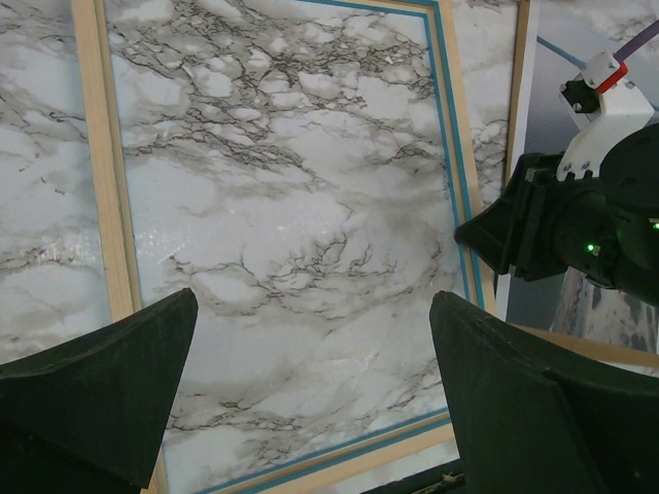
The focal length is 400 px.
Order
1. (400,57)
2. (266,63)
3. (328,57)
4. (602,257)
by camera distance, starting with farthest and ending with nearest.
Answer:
(400,57) > (328,57) > (266,63) > (602,257)

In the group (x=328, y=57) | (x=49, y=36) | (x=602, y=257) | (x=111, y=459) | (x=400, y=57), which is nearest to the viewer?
(x=111, y=459)

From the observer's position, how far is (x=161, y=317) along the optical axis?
0.384ft

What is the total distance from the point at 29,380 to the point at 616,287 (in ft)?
1.028

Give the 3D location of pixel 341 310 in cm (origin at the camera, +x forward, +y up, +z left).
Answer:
(35.6, -5.1, -0.8)

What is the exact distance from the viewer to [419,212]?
15.57 inches

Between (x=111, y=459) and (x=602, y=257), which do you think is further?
(x=602, y=257)

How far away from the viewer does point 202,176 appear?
319 mm

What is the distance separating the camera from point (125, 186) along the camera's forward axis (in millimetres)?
296

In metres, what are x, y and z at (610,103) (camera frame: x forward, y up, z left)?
(0.262, 0.098, -0.183)

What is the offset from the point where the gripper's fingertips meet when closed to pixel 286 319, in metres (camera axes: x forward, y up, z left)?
(0.187, -0.038, 0.032)

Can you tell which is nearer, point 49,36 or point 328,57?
point 49,36

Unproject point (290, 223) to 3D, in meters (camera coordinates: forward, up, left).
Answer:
(0.344, 0.024, 0.035)

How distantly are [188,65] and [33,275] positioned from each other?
194mm

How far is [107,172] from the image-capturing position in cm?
29.0

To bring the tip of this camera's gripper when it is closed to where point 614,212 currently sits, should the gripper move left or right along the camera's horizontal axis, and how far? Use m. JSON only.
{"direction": "right", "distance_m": 0.156}

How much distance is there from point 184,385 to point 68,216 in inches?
5.80

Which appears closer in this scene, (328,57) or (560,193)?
(560,193)

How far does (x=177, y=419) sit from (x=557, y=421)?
293 millimetres

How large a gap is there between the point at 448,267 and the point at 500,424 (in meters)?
0.324

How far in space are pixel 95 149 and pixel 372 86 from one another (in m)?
0.246

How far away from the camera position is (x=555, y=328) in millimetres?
449

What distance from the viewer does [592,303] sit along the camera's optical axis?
0.476 metres

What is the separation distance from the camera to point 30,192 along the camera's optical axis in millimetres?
273

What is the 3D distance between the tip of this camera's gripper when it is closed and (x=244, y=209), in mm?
199

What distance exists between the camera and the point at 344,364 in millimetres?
353

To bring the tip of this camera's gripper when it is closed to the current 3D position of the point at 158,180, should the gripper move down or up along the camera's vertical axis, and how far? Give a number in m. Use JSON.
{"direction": "up", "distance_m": 0.073}
